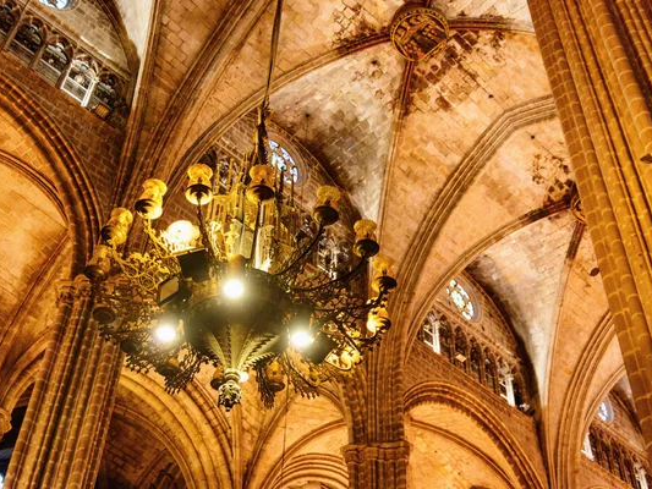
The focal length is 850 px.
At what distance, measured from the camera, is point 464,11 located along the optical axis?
1435 centimetres

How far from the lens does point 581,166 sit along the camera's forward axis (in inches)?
246

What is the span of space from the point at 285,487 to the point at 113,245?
10306 millimetres

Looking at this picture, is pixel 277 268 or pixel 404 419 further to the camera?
pixel 404 419

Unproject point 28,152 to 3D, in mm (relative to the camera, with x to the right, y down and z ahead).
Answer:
(-4239, -1317, 12116)

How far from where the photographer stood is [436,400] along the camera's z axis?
1616 cm

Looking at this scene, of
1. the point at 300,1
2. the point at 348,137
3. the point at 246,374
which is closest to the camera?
the point at 246,374

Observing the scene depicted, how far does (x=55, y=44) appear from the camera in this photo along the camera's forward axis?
1262 centimetres

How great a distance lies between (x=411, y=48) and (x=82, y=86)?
18.6 ft

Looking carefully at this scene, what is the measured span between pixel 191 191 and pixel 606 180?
3774 mm

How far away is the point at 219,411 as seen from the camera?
15.6 m

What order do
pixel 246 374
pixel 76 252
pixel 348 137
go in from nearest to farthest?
1. pixel 246 374
2. pixel 76 252
3. pixel 348 137

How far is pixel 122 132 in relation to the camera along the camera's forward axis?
12.5m

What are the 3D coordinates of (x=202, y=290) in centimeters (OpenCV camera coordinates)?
(-113, 42, 780)

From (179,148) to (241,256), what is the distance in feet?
17.4

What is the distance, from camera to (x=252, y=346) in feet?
25.8

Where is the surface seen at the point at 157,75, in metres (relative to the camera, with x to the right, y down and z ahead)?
(-2.58, -2.59, 13.01)

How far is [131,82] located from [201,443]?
6.58 meters

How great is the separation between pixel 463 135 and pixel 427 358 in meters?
4.32

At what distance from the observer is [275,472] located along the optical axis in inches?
627

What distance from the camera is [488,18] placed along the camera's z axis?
14264 millimetres

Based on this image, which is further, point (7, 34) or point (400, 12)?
point (400, 12)
